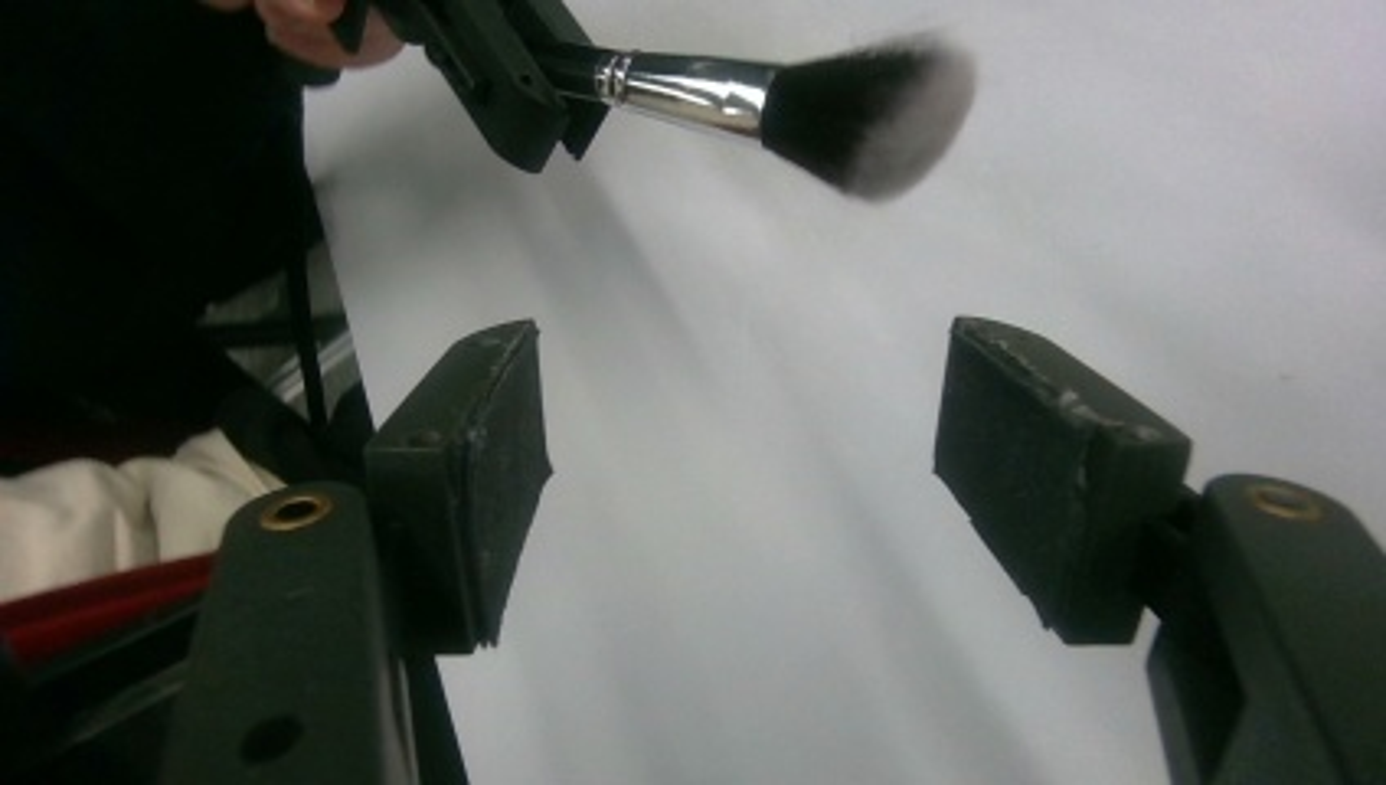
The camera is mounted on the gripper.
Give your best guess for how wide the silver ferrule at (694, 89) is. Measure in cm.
approx. 1.2 centimetres
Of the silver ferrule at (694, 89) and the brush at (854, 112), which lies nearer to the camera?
the brush
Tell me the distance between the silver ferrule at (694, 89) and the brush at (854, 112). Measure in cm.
approx. 3.9 centimetres
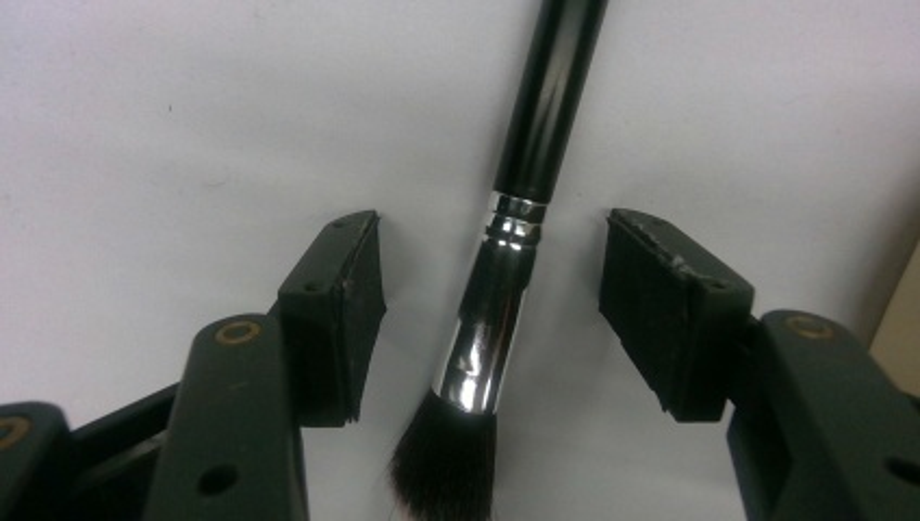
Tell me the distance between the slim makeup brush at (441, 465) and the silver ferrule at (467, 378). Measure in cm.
approx. 2.1 centimetres
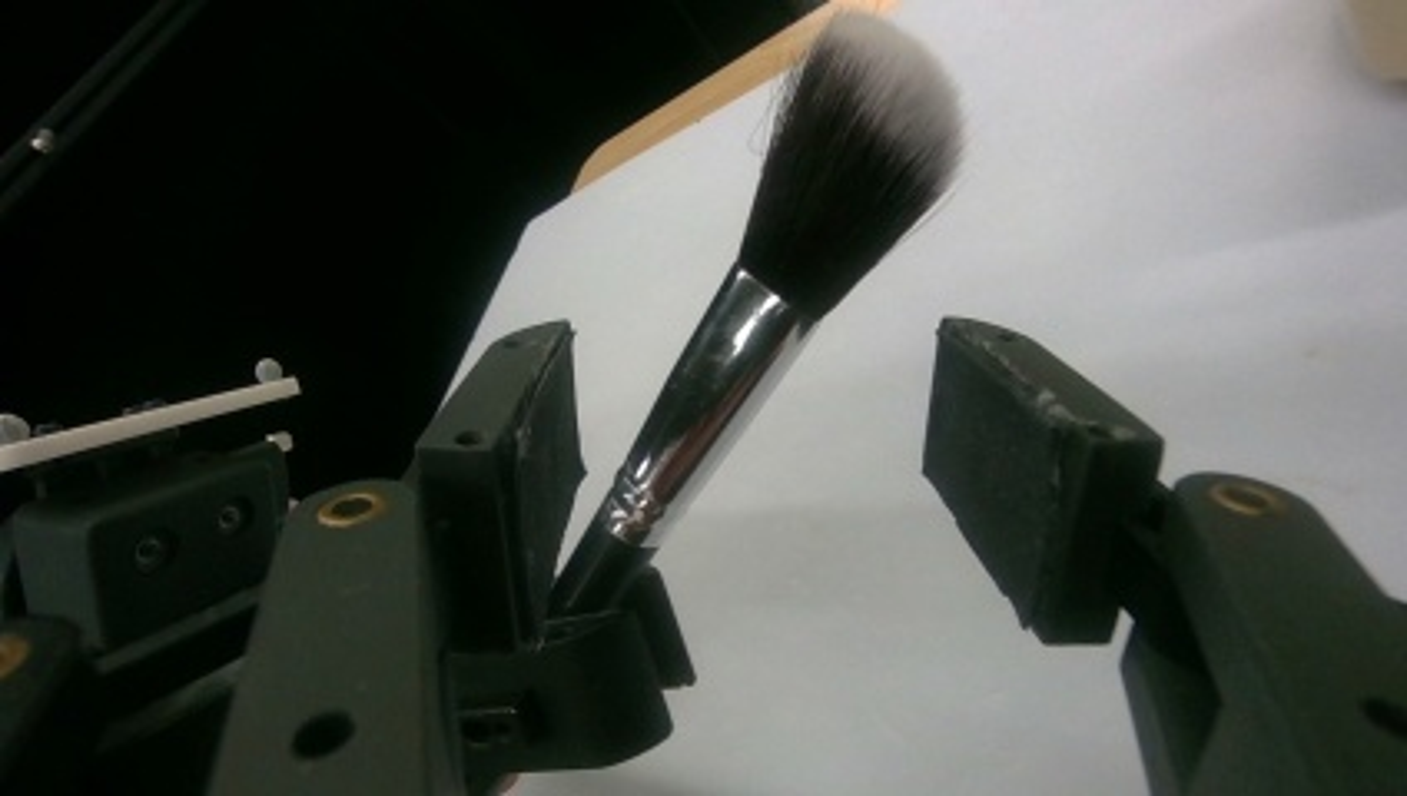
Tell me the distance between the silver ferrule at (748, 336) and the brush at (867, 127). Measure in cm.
approx. 3.2 centimetres
